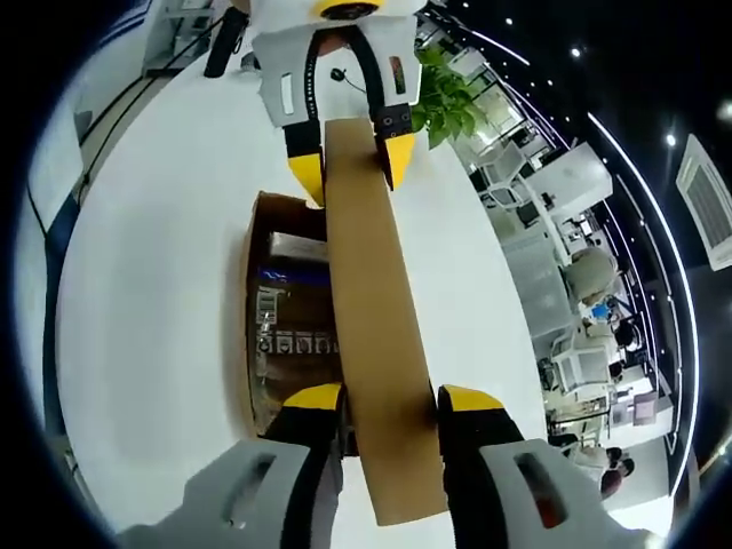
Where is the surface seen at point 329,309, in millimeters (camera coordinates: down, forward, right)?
(35, 272, -58)

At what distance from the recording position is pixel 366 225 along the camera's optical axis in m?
0.139

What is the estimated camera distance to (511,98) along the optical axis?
425.2 cm

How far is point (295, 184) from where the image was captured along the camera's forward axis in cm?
38.9

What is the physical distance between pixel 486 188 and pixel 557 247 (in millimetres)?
1101

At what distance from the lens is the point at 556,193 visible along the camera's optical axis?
13.086ft

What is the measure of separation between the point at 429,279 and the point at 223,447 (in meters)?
0.460

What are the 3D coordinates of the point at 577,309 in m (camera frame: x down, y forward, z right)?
(0.317, 1.898, 2.036)

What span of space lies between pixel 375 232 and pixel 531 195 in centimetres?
351.2

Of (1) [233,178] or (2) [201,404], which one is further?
(1) [233,178]

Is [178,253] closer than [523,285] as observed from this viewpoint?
Yes

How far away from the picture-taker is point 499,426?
0.221ft

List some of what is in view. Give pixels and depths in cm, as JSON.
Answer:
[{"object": "green potted plant", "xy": [446, 97], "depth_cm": 43.1}, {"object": "lid", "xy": [372, 310], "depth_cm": 11.8}, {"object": "box", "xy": [254, 332], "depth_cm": 21.0}]

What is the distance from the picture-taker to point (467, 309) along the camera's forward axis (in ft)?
1.768

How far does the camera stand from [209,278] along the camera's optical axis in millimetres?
251

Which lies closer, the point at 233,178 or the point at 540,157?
the point at 233,178

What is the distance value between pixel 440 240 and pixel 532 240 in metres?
0.724

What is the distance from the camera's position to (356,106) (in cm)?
65.0
